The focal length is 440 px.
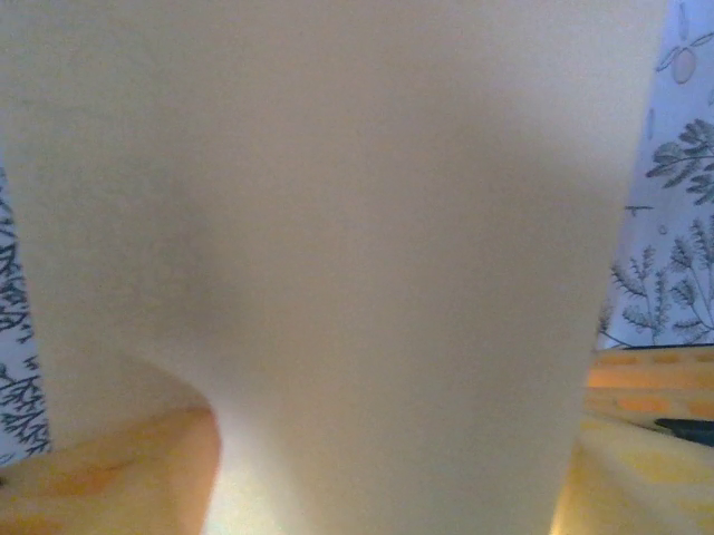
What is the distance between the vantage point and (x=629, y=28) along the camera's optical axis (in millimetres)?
112

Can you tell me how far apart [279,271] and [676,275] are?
0.14 m

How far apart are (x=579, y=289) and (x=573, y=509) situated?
0.08 m

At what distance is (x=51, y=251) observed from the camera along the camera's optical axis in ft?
0.24

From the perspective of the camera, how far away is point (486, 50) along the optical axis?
97 millimetres

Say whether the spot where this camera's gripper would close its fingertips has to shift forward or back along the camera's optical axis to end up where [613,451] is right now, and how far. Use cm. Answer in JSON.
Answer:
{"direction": "back", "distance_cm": 2.4}

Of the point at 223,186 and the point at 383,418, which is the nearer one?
the point at 223,186

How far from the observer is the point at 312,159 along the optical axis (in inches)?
3.44

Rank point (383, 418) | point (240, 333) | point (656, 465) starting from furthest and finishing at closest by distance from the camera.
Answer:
point (383, 418) → point (240, 333) → point (656, 465)

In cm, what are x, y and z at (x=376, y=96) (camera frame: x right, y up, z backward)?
(0.3, 3.5, -8.9)

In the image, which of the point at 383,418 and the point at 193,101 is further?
the point at 383,418

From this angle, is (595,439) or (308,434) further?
(308,434)

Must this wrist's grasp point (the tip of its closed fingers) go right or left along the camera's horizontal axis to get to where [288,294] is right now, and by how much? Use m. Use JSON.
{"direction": "left", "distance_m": 0.017}

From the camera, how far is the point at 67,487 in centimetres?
6.5

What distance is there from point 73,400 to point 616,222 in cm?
14.5

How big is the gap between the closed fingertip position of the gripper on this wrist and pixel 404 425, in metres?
0.03

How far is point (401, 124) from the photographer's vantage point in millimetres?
93

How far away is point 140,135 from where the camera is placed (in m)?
0.07

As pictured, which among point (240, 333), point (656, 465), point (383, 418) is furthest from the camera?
point (383, 418)

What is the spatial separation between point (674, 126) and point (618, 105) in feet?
0.09

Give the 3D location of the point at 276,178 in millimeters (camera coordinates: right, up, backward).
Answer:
(-17, 18, -86)

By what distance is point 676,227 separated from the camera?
0.14 meters

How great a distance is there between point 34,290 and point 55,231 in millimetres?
11

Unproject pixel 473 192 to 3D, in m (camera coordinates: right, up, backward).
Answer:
(0.027, 0.018, -0.105)

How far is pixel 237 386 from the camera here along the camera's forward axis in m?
0.09

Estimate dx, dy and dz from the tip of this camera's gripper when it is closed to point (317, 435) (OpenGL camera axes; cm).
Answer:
(-1.2, -0.6, -1.1)

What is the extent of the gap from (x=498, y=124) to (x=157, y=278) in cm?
8.2
